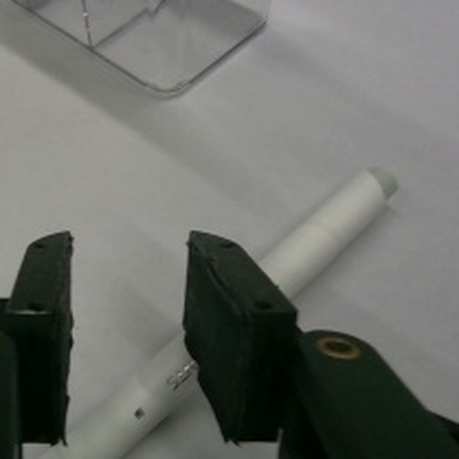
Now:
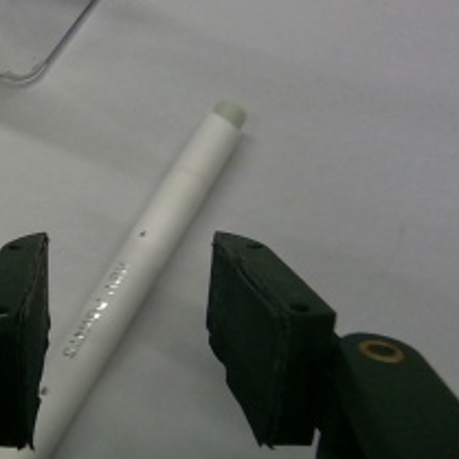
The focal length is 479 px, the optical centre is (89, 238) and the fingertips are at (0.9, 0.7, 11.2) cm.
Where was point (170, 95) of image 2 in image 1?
[311, 144]
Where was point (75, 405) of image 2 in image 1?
[153, 423]
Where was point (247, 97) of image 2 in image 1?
[391, 165]
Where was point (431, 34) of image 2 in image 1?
out of view
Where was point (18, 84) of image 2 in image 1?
[159, 96]
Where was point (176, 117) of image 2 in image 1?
[314, 168]
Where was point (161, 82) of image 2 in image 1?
[303, 128]
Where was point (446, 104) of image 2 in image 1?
out of view
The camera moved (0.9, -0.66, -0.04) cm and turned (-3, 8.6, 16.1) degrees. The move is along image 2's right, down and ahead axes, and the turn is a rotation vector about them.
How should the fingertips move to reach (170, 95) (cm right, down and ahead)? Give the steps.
Same point in image 1: (311, 144)
Lens distortion: small
Corrected for the turn = (311, 144) rotated by (3, -8.6, -16.1) degrees = (196, 77)
Shift in x = 196 − 170 = 26 px
Pixels from centre = 196 − 89 = 107 px
Depth = (focal length × move right − pixels from centre × move ahead) / shift = (479 × 0.9 − 107 × (-0.04)) / 26 = (431.1 − (-4.28)) / 26 = 435.38 / 26 = 16.7 cm
Right of the camera = (x − centre x) × depth / focal length = (170 − 89) × 16.7 / 479 = 2.8 cm
Down from the camera = (y − centre y) × depth / focal length = (95 − 238) × 16.7 / 479 = -5.0 cm
From the fingertips = (right, down, depth) − fingertips = (2.8, -5.0, 16.7) − (0.9, 0.7, 11.2) = (1.9, -5.7, 5.5) cm
Would the fingertips close on that exact spot? no
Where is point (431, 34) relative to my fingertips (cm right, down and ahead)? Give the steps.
Same point in image 1: out of view, so can't triangulate
Depth ≈ 15.7 cm
Right of the camera ≈ 11.4 cm
Down from the camera ≈ -6.8 cm
From the fingertips = (right, down, depth) − fingertips = (11.4, -6.8, 15.7) − (0.9, 0.7, 11.2) = (10.5, -7.5, 4.5) cm
Would the fingertips close on that exact spot? no
